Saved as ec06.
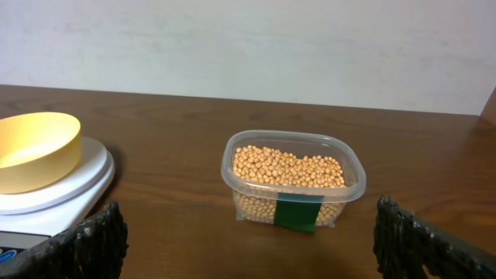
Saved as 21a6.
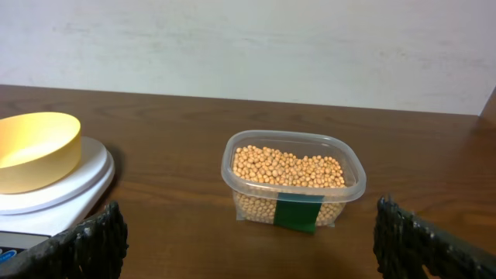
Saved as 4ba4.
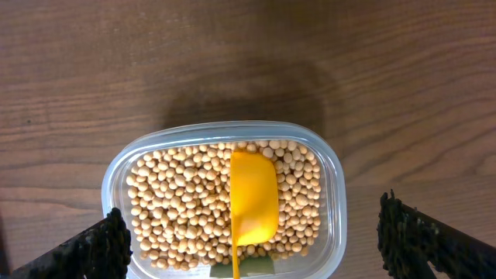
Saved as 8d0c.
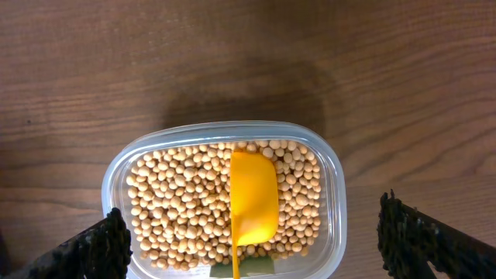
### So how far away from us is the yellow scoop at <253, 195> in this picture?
16.4 centimetres

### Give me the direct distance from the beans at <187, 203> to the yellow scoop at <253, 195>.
5.0 centimetres

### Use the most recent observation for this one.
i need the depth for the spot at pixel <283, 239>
18.8 centimetres

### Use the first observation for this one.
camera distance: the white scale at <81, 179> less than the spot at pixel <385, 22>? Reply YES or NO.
YES

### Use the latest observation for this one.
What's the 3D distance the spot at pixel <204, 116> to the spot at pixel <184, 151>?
6.2 centimetres

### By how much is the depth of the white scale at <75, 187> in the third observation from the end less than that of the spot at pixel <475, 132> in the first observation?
22.0 centimetres

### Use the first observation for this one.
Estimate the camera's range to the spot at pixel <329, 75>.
58.5 centimetres

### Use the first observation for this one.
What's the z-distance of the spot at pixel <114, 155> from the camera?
40.6 centimetres

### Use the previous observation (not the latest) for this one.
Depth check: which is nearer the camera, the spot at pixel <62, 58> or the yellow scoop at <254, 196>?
the yellow scoop at <254, 196>

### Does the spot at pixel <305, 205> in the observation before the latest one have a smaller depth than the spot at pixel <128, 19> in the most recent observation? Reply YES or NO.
YES

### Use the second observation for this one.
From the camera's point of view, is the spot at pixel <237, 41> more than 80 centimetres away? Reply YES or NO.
NO

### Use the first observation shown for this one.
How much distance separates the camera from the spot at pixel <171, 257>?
26.1 centimetres

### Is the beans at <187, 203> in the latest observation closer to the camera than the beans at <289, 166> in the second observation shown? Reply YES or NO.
YES

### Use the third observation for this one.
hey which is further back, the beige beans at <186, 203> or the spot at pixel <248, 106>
the spot at pixel <248, 106>

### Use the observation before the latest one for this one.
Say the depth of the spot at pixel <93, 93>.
22.9 centimetres

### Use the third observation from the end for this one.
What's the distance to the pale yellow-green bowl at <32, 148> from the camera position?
32.6 centimetres

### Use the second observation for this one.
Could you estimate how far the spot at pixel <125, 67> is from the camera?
59.0 centimetres

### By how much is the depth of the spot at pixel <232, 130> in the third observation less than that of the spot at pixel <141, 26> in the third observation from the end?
37.9 centimetres

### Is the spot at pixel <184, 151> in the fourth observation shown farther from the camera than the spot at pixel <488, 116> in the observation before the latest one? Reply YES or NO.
NO

